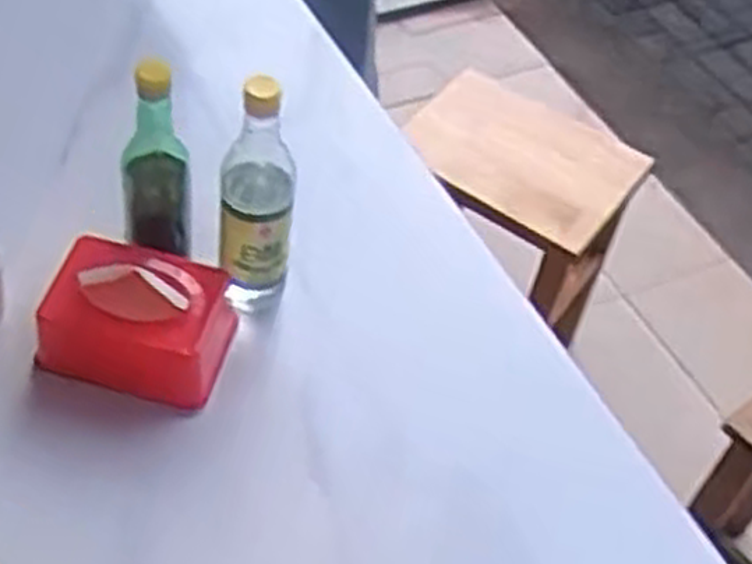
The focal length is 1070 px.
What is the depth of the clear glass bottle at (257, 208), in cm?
92.9
